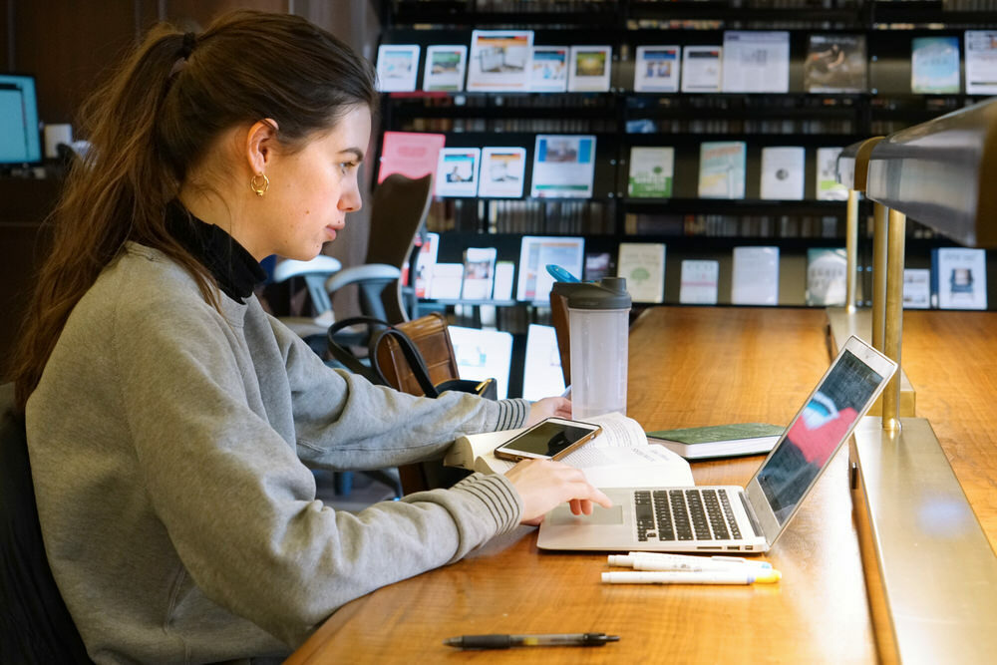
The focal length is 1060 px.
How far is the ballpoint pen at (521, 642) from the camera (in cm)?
80.8
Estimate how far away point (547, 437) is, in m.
1.34
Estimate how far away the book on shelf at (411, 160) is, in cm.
524.2
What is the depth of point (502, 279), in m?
5.28
